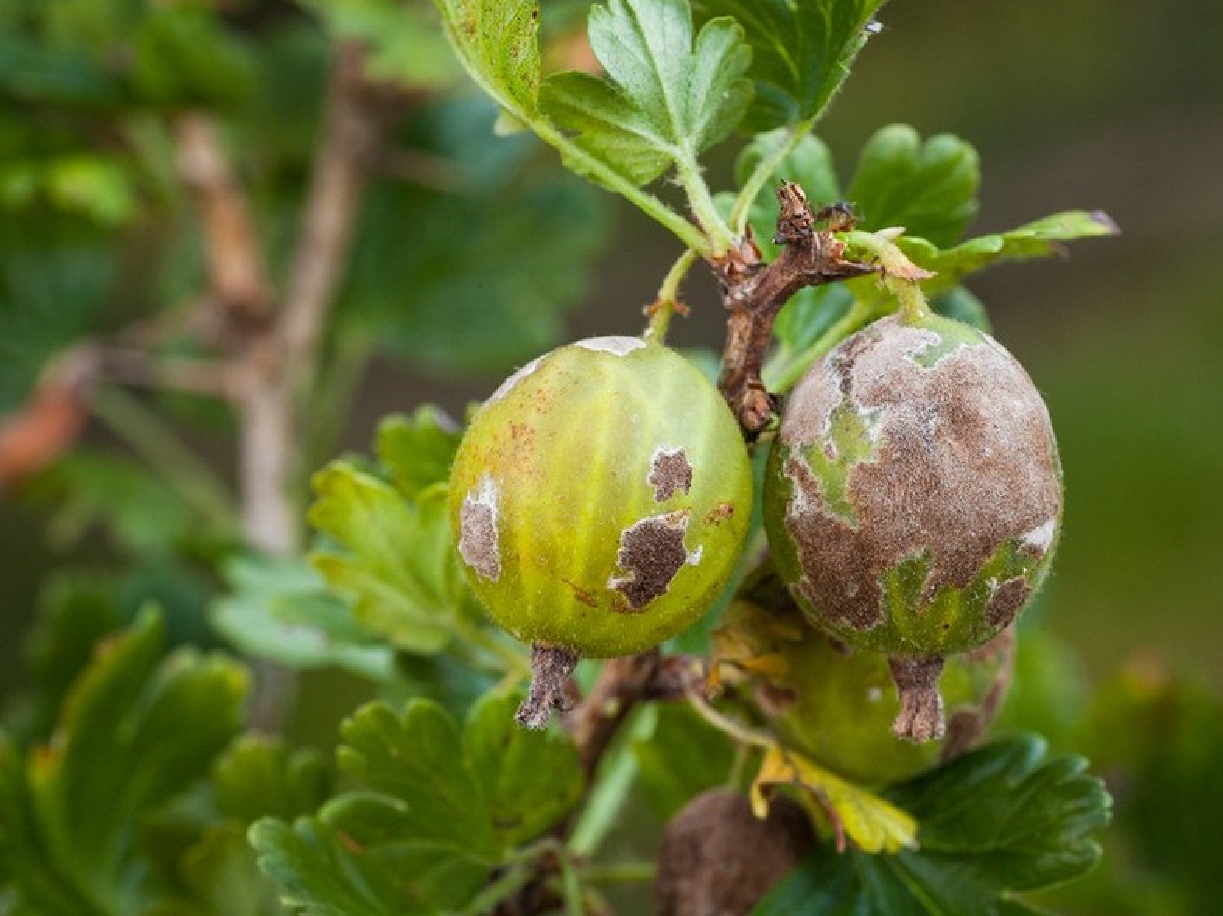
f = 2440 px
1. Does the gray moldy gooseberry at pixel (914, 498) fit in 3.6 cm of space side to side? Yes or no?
Yes.
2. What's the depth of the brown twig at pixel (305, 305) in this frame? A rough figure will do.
24 cm.
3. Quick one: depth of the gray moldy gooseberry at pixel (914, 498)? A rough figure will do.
14 cm.
